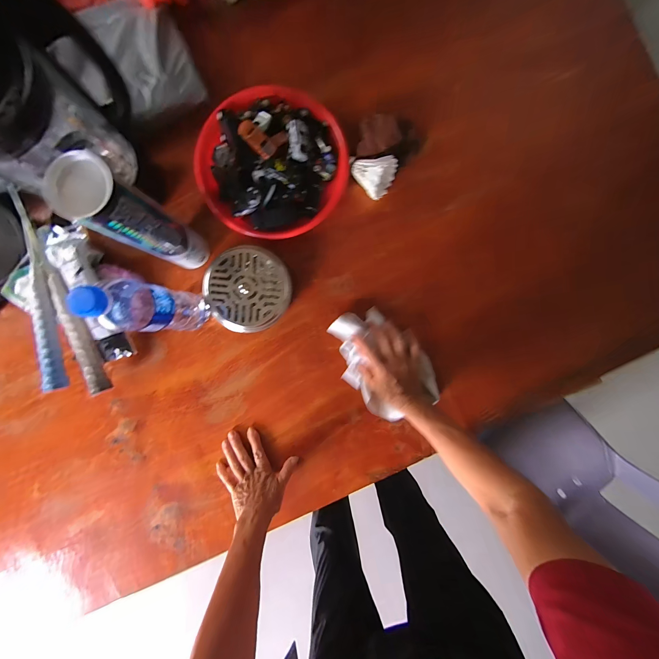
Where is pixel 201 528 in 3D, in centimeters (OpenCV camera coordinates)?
(-23.3, 36.3, 50.9)

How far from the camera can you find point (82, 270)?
44.5 cm

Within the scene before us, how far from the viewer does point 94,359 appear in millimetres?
464

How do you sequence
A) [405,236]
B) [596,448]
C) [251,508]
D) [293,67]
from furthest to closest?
[596,448]
[293,67]
[405,236]
[251,508]

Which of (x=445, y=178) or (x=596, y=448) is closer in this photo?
(x=445, y=178)

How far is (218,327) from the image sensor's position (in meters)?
0.506

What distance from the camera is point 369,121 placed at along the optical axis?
0.461m

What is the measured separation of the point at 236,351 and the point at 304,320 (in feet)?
0.443

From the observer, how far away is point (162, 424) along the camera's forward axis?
0.501 m

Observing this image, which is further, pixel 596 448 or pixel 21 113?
pixel 596 448

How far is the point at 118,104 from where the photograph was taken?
38.5cm

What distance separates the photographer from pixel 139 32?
47.0 cm

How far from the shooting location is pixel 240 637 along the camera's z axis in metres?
0.296

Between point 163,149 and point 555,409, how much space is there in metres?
1.055

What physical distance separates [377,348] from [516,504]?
0.845 ft

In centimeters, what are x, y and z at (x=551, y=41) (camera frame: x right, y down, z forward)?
(38.2, -49.6, 48.1)

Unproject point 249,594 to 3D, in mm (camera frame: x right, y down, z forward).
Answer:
(-97, 320, 337)

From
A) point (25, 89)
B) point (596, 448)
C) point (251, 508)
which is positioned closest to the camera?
point (25, 89)

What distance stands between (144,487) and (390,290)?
0.572 metres

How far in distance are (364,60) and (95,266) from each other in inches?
24.39

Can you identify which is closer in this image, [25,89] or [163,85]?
[25,89]

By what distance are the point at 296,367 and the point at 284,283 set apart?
0.502 feet

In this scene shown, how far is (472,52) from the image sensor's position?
46.7cm
